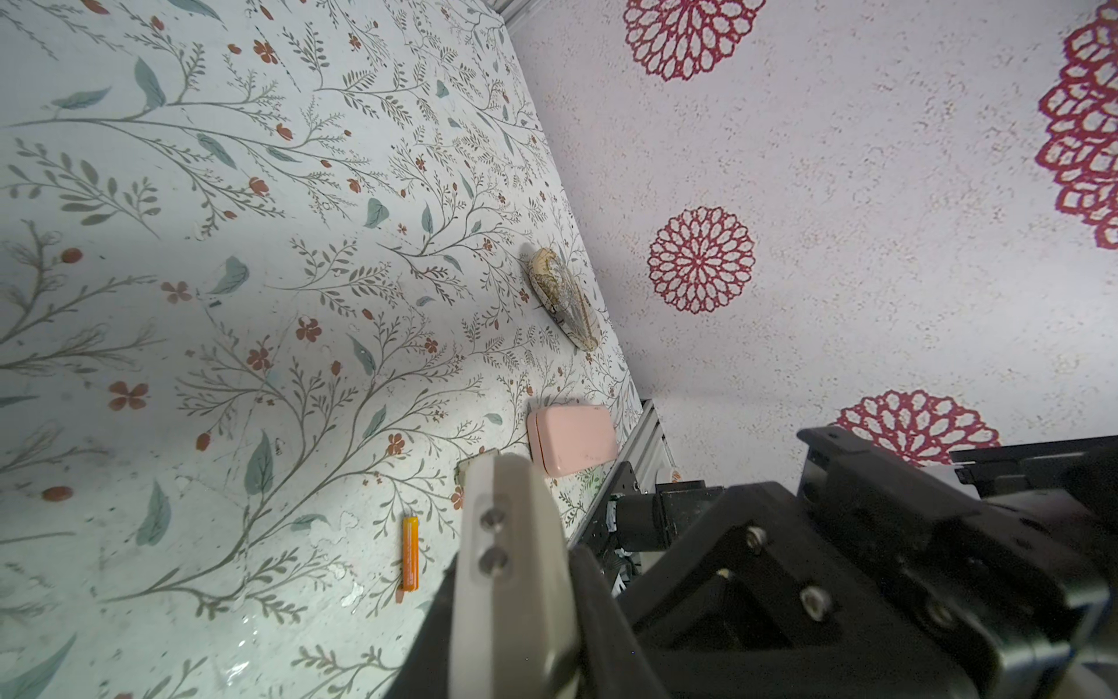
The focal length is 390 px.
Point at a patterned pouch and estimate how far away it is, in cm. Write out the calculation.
Pixel: (556, 287)
Edge pixels: (537, 252), (592, 351)
Size in the image = sqrt((592 - 537)^2 + (351 - 252)^2) = 113 px
Real size: about 15.4 cm
Depth = focal length * real size / size in the image = 390 * 15.4 / 113 = 53.2 cm
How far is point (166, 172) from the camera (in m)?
0.219
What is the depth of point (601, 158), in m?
0.719
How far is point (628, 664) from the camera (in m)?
0.062
